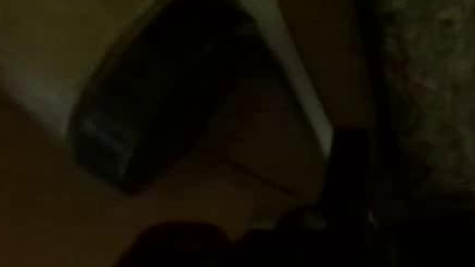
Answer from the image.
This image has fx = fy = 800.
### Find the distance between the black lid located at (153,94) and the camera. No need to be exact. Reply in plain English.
About 6 in from the camera.

